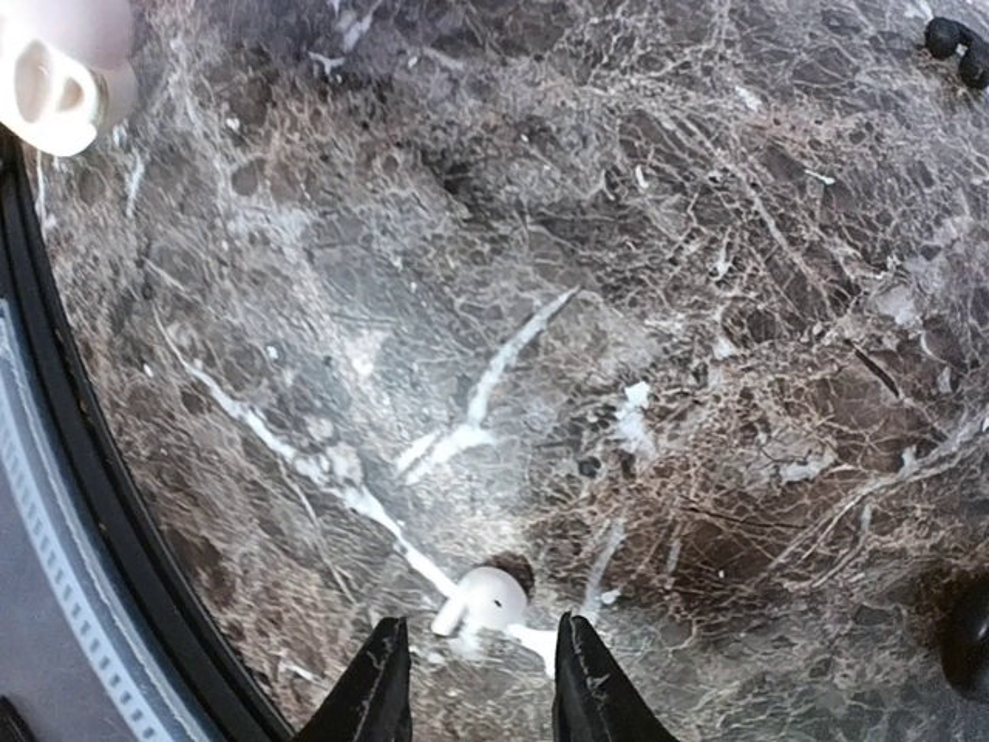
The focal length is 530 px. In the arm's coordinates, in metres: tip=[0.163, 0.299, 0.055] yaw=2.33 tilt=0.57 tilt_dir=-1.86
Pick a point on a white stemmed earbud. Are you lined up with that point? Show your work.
White stemmed earbud: at (489, 599)
Where the gripper would land: (533, 569)
Offset right in the picture ≈ -0.010 m
Offset up in the picture ≈ -0.008 m
Picture right, in the arm's axes = (cos(yaw), sin(yaw)) = (cos(2.33), sin(2.33)) = (-0.688, 0.725)
Picture up, in the arm's axes = (-sin(yaw), cos(yaw)) = (-0.725, -0.688)
Move = offset right · picture right + offset up · picture up = -0.010 · (-0.688, 0.725) + (-0.008) · (-0.725, -0.688) = (0.013, -0.002) m
Goal = tip + move = (0.163, 0.299) + (0.013, -0.002) = (0.176, 0.297) m
Distance to move = √(0.013² + (-0.002)²) = 0.013 m
Lined up (within 0.02 m)? 0.013 < 0.02, so yes
